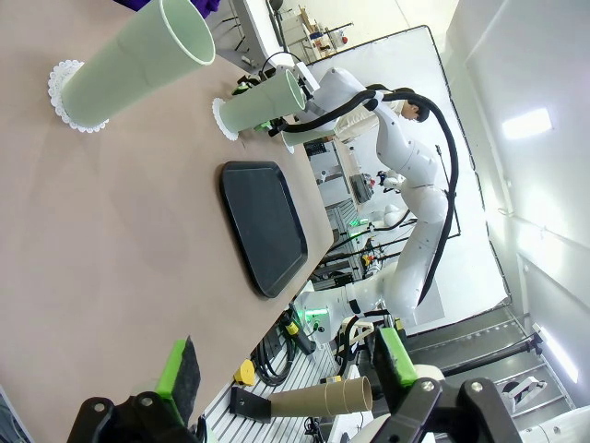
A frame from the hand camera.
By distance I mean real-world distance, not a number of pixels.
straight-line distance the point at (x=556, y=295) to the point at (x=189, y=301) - 4535 mm
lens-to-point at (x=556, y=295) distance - 3192 mm
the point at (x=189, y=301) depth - 400 mm
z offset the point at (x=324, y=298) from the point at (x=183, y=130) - 510 mm
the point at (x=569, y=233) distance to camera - 2715 mm
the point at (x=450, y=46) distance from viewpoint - 4051 mm
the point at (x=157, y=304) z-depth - 344 mm
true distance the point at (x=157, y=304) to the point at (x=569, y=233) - 3973 mm
